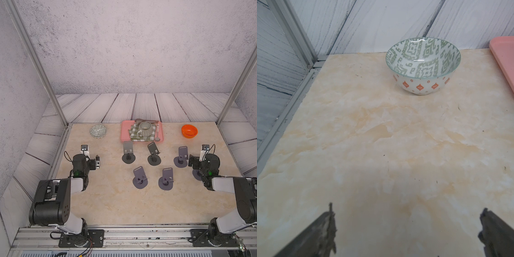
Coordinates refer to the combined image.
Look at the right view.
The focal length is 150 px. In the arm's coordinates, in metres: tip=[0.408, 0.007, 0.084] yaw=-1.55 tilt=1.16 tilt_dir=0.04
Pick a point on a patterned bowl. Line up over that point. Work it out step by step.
Patterned bowl: pixel (423, 65)
Where the gripper would land: (406, 235)
Error right in the image ≈ 0.042 m
Error up in the image ≈ 0.288 m
Image right, in the arm's axes = (cos(yaw), sin(yaw)) = (cos(-1.55), sin(-1.55)) = (0.021, -1.000)
Image up, in the arm's axes = (-sin(yaw), cos(yaw)) = (1.000, 0.021)
Move = error right × image right + error up × image up = 0.042 × (0.021, -1.000) + 0.288 × (1.000, 0.021) = (0.289, -0.036) m
Goal = tip + move = (0.408, 0.007) + (0.289, -0.036) = (0.697, -0.029) m
Length of the move = √(0.289² + (-0.036)²) = 0.291 m
Lined up before moving (within 0.02 m)? 0.291 ≥ 0.02, so no
